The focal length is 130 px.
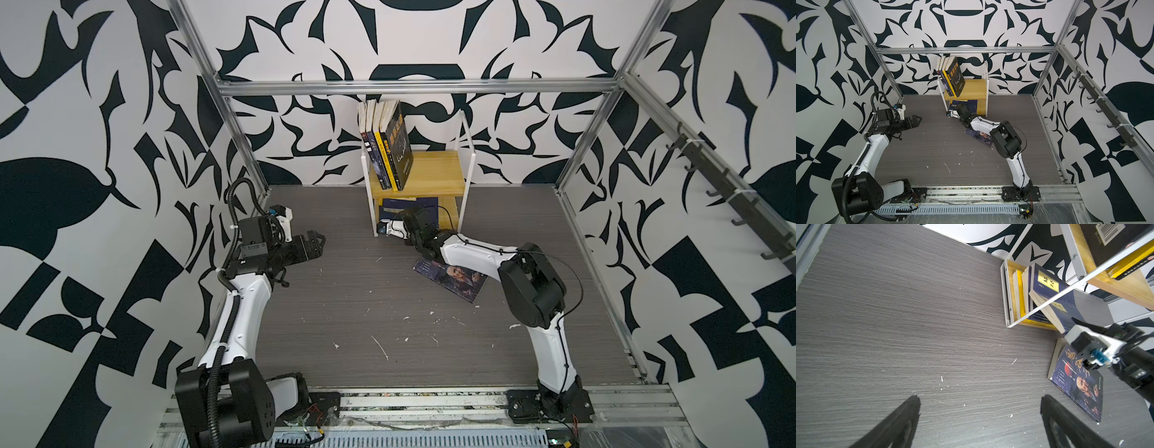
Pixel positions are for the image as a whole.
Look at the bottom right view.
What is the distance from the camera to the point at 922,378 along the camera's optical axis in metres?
0.248

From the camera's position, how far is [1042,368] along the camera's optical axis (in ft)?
1.194

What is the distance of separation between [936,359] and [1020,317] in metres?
0.220

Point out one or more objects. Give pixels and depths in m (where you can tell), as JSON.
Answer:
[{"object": "barcode", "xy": [1107, 232], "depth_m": 0.176}, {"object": "purple book", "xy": [1077, 383], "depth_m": 0.381}, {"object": "leaning book", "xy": [1068, 314]}, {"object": "shelf", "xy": [1007, 290], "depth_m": 0.357}, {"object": "navy book", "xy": [1035, 283], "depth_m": 0.317}]

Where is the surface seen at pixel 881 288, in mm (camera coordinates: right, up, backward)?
(-193, 93, -266)

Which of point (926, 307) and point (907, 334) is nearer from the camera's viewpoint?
point (907, 334)

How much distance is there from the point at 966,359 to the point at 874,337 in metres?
0.177

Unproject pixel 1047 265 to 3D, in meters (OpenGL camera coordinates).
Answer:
(0.302, 0.273, -0.503)

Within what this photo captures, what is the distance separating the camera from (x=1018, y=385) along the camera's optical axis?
31.7cm

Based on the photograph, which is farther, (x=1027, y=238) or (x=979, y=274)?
(x=1027, y=238)

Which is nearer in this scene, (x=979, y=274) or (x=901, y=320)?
(x=901, y=320)

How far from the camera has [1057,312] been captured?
288 mm

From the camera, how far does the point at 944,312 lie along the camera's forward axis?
30.1cm

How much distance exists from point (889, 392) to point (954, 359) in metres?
0.122

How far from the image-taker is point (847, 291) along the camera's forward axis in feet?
0.796

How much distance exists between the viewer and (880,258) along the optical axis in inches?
11.08

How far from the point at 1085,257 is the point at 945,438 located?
36.6 cm

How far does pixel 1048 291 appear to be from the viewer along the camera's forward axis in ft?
1.109
